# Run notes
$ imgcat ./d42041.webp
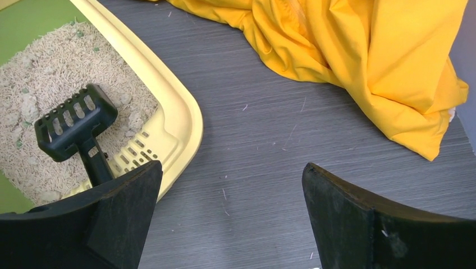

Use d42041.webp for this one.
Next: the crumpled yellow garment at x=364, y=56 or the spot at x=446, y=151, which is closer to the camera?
The crumpled yellow garment at x=364, y=56.
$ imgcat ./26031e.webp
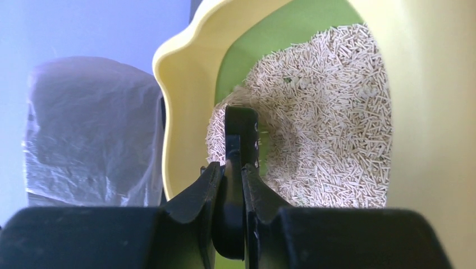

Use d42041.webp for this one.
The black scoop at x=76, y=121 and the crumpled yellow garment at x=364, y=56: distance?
Approx. 0.362 m.
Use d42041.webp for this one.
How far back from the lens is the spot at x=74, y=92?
Approx. 0.369 m.
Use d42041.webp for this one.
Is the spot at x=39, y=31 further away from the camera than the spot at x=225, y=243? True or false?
True.
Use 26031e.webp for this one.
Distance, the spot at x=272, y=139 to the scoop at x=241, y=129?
Approx. 0.086 m.
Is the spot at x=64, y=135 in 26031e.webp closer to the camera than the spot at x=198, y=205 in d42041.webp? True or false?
True.
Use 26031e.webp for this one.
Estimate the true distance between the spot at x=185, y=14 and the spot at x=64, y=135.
Approx. 0.585 m.
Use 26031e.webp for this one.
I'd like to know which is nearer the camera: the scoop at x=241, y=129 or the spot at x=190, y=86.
The scoop at x=241, y=129.
